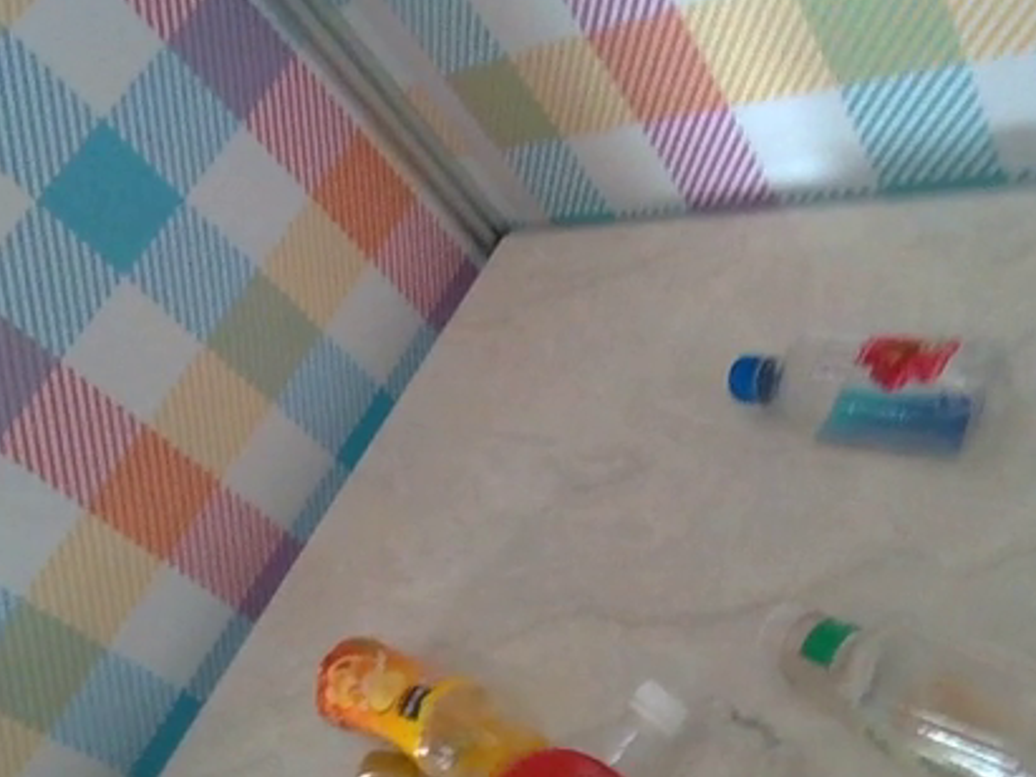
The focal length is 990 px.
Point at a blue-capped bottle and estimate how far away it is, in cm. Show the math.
Pixel: (901, 392)
Edge pixels: (729, 378), (1000, 401)
Size in pixels = √((1000 − 729)² + (401 − 378)²) = 272 px
Physical size ≈ 15.4 cm
Depth = focal length × physical size / size in pixels = 990 × 15.4 / 272 = 56.1 cm
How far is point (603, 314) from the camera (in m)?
0.816
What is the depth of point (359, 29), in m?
0.877
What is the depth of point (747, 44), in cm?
67.3
